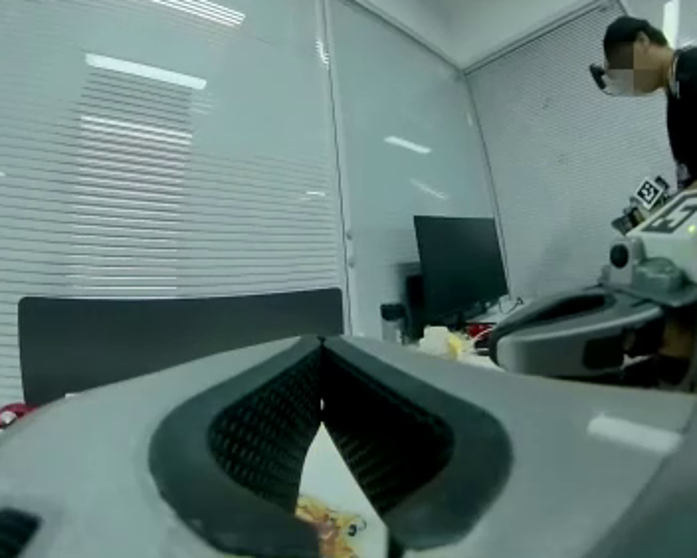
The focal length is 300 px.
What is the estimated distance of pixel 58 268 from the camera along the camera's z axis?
0.479 m

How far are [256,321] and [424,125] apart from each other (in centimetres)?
124.8

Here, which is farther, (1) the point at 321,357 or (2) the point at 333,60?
(2) the point at 333,60

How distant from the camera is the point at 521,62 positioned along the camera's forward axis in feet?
4.789

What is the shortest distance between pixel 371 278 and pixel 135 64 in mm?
1005

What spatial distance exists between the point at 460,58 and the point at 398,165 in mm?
1351

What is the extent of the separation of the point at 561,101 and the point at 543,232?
78.6cm

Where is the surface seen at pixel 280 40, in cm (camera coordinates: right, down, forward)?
(-23.9, -84.8, 82.6)

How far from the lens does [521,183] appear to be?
65.52 inches

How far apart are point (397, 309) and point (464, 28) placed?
2.170 meters

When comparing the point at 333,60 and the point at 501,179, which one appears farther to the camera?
the point at 501,179

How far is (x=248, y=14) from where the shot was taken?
2.421 feet

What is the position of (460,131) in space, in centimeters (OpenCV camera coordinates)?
(70.4, -85.8, 161.4)

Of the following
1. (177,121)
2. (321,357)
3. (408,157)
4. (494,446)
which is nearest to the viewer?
(494,446)

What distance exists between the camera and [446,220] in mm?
1131

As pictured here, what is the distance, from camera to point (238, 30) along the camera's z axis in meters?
0.720

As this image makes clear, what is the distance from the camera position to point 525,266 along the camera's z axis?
1.730 metres

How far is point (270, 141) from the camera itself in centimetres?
81.5

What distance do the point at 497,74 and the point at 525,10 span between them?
49.1 centimetres

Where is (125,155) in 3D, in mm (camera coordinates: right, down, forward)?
(-535, -268, 555)

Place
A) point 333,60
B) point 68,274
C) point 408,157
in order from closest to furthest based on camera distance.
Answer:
1. point 68,274
2. point 333,60
3. point 408,157

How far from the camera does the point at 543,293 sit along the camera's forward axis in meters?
1.669

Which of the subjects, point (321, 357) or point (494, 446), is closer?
point (494, 446)
